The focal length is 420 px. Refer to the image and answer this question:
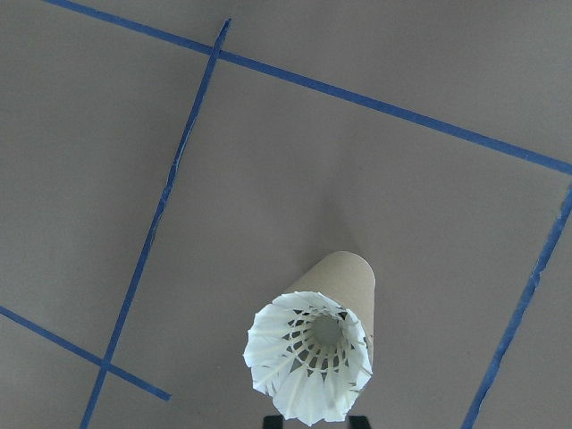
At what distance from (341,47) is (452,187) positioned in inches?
7.16

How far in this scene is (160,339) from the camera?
1.588 ft

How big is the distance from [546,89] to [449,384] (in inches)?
11.81

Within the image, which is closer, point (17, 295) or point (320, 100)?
point (320, 100)

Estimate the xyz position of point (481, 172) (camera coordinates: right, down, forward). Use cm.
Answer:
(19.1, -4.8, 40.9)

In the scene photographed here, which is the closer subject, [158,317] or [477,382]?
[477,382]

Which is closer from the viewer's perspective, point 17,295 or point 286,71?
point 286,71

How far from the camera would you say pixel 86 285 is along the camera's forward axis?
50.4cm

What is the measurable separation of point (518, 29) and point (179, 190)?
14.99 inches

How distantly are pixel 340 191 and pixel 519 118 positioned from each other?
0.184m

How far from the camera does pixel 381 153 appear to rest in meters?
0.429

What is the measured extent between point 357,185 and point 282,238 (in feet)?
0.317

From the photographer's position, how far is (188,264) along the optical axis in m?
0.475

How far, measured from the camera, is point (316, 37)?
17.34 inches

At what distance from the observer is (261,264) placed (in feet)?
1.501

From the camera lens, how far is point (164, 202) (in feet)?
1.578

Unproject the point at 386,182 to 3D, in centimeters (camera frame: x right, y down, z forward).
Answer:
(10.3, -4.1, 42.8)

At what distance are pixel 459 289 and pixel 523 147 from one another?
149mm

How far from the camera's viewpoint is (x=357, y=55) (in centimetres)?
43.2

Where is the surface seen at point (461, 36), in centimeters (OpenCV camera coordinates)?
(17.3, -18.2, 41.0)

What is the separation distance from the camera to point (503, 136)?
0.405 meters
